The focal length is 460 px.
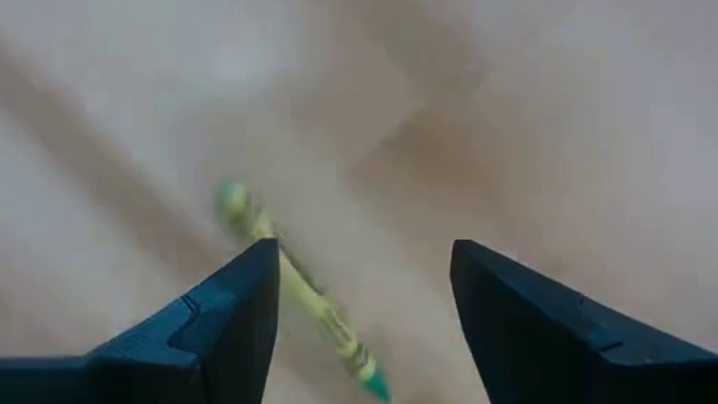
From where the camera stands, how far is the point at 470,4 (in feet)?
0.413

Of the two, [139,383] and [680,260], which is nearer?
[139,383]

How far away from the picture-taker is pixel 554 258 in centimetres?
14.9

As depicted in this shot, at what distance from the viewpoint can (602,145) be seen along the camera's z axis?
138 mm

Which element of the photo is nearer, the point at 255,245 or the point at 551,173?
the point at 255,245

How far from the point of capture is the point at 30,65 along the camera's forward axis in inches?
5.09

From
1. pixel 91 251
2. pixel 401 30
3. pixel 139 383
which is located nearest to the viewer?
pixel 139 383

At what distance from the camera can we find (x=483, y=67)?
131 millimetres

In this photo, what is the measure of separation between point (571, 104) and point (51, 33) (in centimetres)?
15.3

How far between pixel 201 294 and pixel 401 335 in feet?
0.319

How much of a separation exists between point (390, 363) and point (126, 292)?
94 mm

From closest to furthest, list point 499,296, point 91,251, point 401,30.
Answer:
point 499,296 → point 401,30 → point 91,251

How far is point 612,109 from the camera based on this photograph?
0.443 ft

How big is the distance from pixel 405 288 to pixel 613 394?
0.095m

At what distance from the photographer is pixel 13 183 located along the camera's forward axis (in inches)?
5.53

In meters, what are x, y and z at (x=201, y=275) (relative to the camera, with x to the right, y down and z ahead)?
(-0.053, 0.025, 0.151)

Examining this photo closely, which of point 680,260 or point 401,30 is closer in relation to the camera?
point 401,30

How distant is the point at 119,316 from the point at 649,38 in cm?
18.6

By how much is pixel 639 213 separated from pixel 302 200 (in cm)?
10.4

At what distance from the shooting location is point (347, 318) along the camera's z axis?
15.6cm

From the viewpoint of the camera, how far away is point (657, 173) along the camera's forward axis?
0.141 meters

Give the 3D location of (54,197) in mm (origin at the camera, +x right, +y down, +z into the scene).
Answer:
(-99, -1, 142)

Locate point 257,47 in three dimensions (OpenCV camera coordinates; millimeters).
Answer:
(-29, -44, 129)
